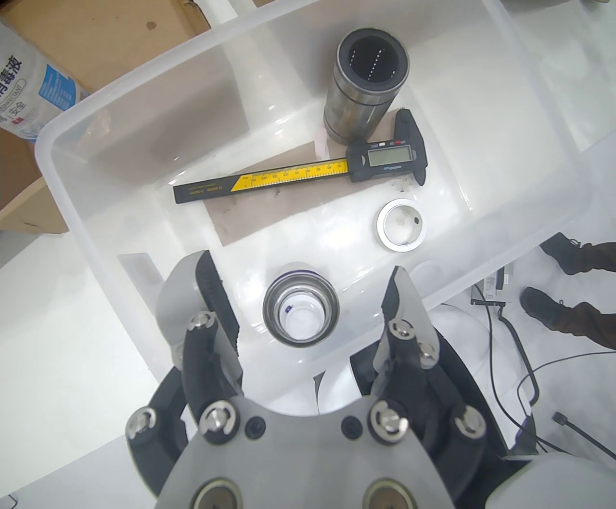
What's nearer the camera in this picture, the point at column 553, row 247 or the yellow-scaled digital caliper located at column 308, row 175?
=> The yellow-scaled digital caliper located at column 308, row 175, I think.
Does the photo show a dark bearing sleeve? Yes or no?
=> Yes.
